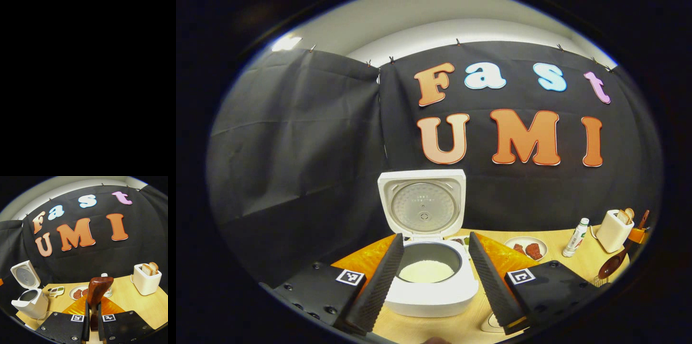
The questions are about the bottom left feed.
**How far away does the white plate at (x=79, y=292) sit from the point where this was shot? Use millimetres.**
approx. 551 mm

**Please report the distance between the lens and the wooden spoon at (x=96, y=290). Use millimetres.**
approx. 82 mm

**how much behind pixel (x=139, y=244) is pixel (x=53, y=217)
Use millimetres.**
approx. 148 mm

